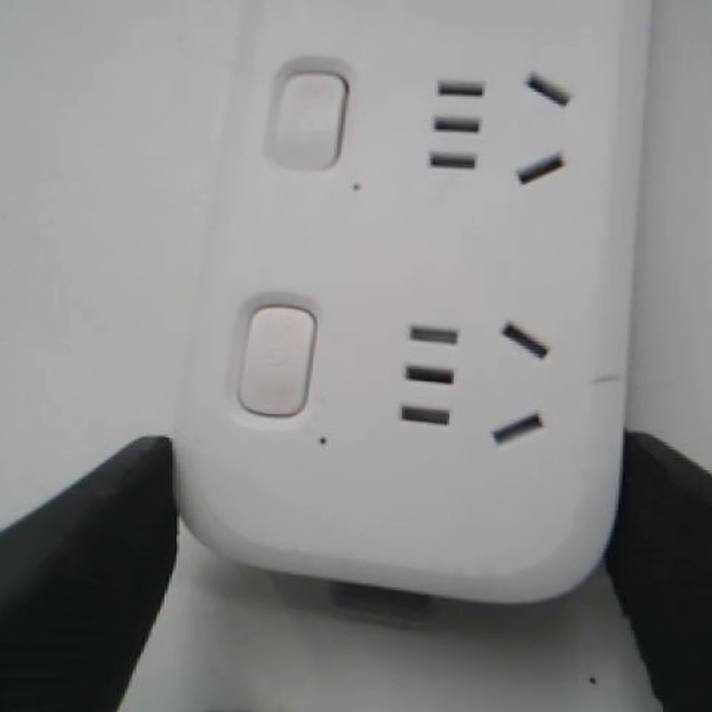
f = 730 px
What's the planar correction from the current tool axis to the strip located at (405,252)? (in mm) 1 mm to the right / 43 mm up
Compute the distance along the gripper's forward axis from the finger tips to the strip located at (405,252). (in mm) 8 mm
